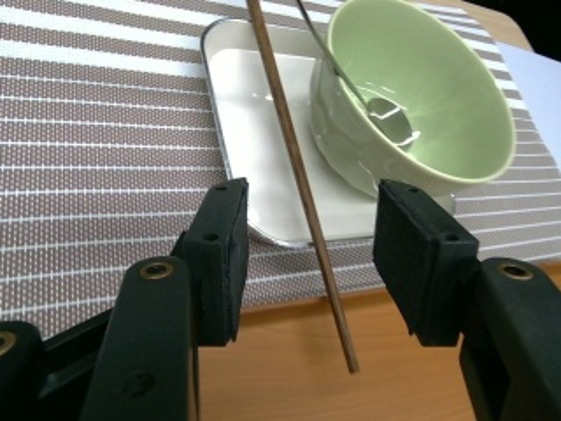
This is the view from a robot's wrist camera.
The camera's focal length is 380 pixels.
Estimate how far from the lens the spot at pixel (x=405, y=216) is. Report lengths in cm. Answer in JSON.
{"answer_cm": 9.1}
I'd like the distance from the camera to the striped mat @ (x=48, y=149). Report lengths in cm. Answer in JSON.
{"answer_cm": 17.4}
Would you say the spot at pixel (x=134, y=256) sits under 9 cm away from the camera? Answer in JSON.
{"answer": false}
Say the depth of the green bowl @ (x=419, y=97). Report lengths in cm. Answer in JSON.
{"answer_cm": 25.4}
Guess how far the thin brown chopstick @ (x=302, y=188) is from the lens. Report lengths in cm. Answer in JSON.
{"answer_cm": 19.4}
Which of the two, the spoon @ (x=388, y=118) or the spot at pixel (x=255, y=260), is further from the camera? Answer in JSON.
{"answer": "spoon @ (x=388, y=118)"}
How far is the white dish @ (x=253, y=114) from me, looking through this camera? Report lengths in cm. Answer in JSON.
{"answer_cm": 22.8}
